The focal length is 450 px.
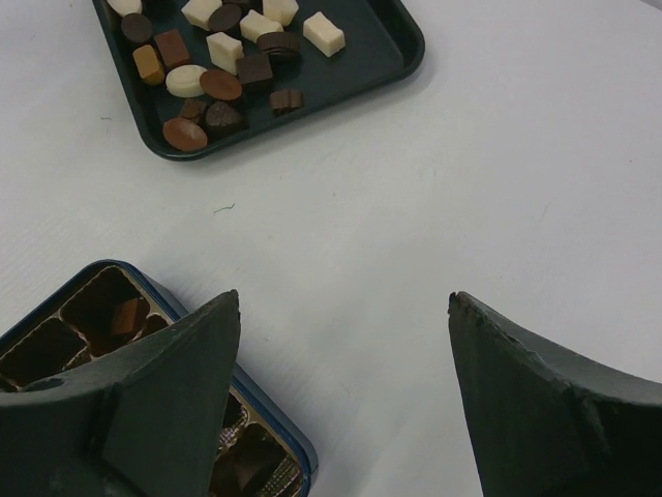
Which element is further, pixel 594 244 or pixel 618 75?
pixel 618 75

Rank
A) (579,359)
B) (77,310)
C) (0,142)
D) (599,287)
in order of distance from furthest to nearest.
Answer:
(0,142)
(599,287)
(77,310)
(579,359)

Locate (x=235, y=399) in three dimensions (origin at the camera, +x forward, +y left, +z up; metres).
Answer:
(0.248, 0.052, -0.083)

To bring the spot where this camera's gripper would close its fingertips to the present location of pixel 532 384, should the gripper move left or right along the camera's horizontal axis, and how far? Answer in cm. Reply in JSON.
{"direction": "right", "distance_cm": 3.2}

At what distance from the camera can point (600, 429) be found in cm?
5.8

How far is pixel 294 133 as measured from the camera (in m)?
0.366

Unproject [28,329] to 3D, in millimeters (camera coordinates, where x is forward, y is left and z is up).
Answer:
(260, 173, -46)

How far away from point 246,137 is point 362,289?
144mm

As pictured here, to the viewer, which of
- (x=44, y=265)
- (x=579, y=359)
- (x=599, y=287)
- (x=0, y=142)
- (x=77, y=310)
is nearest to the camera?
(x=579, y=359)

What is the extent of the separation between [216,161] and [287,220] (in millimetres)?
78

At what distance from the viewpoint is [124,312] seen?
28.6cm

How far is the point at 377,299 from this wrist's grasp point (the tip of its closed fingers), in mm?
168

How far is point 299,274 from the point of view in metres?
0.323

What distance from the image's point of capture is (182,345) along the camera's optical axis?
0.098 meters

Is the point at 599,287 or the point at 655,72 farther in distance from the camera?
the point at 655,72

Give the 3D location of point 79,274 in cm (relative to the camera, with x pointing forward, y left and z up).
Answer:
(26.7, 14.8, -1.6)

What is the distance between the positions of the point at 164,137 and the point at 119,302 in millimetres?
134

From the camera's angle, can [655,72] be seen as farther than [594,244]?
Yes

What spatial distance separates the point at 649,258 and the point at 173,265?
1.141 feet

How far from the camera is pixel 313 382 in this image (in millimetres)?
296

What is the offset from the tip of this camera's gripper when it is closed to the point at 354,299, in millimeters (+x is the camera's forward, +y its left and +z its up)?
(165, -13, -19)

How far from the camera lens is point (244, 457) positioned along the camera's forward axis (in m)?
0.245

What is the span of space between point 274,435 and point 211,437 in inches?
5.17

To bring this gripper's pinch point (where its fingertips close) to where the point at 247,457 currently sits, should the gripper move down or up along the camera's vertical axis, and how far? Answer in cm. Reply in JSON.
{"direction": "down", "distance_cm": 9.7}

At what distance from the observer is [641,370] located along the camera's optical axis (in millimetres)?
290

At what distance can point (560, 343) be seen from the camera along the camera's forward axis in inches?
11.75

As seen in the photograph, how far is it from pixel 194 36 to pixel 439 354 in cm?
33.9
